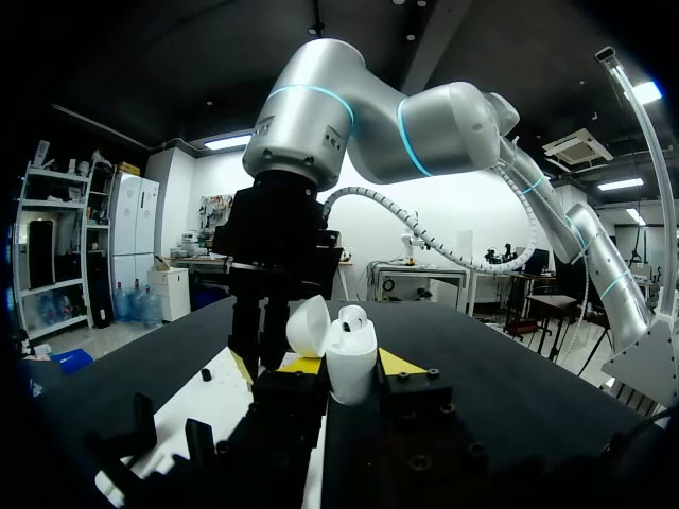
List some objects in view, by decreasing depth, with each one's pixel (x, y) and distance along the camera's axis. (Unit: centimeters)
1. white workbench: [458, 278]; 231.9 cm
2. white cabinet: [171, 286]; 190.8 cm

